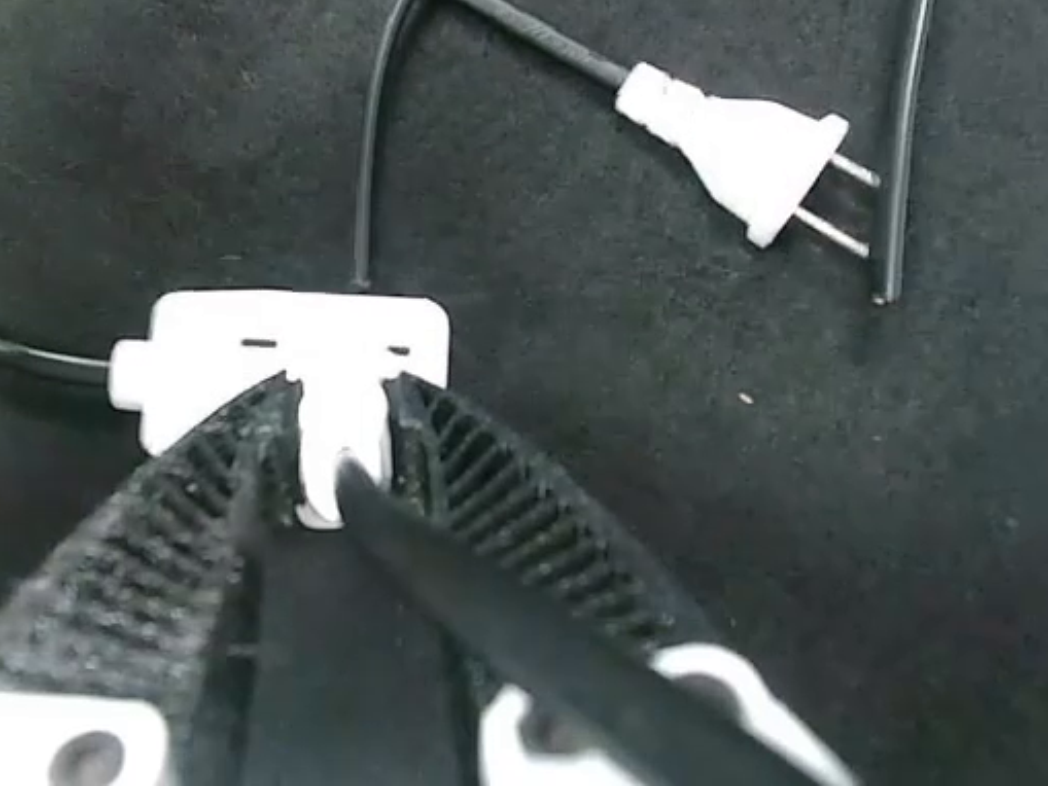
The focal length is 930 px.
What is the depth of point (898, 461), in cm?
16.8
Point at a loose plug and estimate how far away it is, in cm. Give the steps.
Location: (734, 155)
Endpoints: (731, 212), (761, 99)
Apparent span = √((761 - 731)² + (212 - 99)²) = 117 px
Real span ≈ 2.1 cm
Depth = focal length × real span / apparent span = 930 × 2.1 / 117 = 16.7 cm
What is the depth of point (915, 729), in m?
0.160
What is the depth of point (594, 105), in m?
0.182
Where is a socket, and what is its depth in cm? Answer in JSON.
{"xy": [283, 342], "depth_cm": 14.9}
